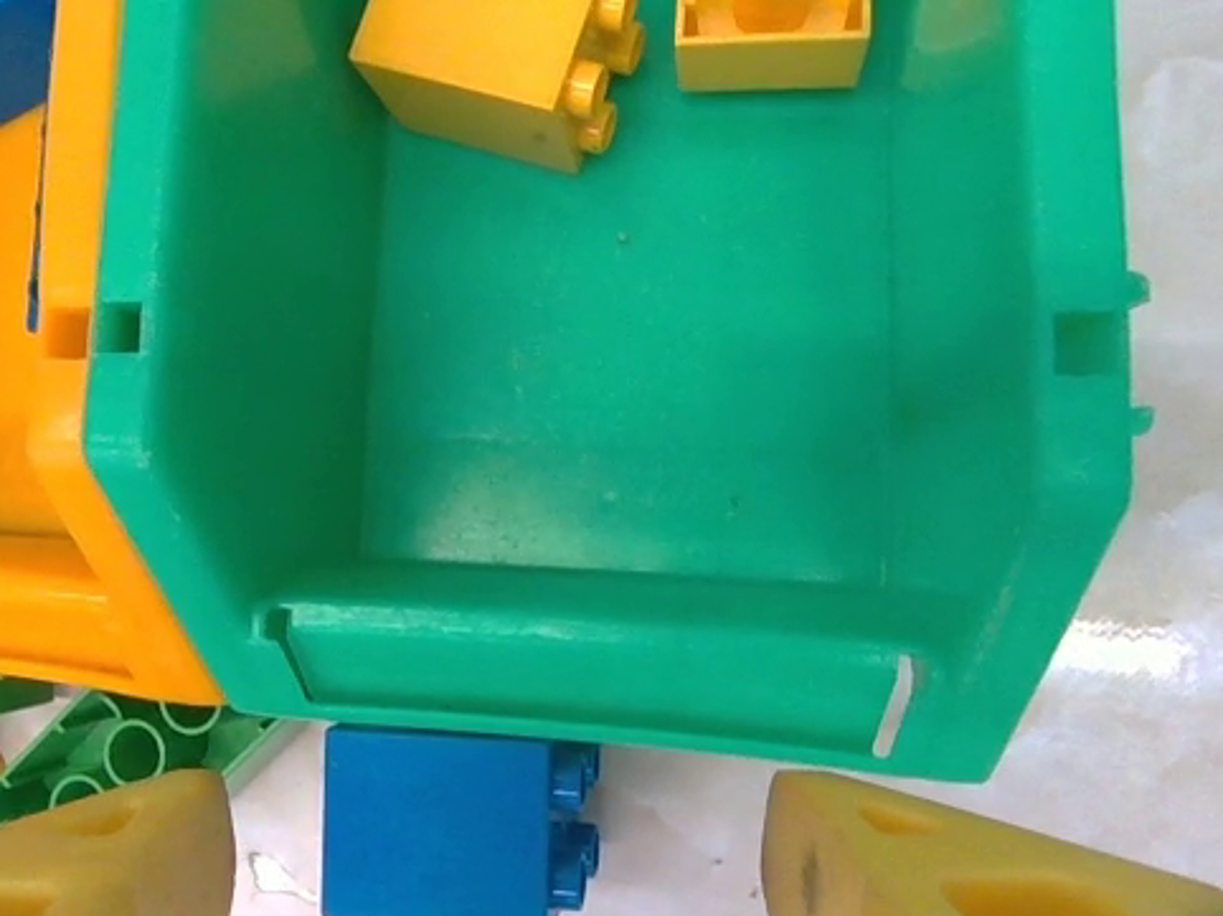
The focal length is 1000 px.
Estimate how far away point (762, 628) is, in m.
0.14
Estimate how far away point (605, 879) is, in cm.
18.6
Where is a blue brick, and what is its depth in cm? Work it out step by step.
Position in the image: (455, 833)
Edges: (325, 825), (598, 844)
Size in the image = sqrt((598 - 325)^2 + (844 - 825)^2) = 274 px
Actual size: about 4.7 cm
Distance from the camera = focal length * actual size / size in the image = 1000 * 4.7 / 274 = 17.2 cm
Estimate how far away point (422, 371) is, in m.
0.20
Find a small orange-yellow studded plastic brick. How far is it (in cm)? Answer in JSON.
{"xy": [501, 26], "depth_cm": 16.9}
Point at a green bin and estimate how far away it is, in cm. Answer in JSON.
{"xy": [714, 440], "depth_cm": 18.5}
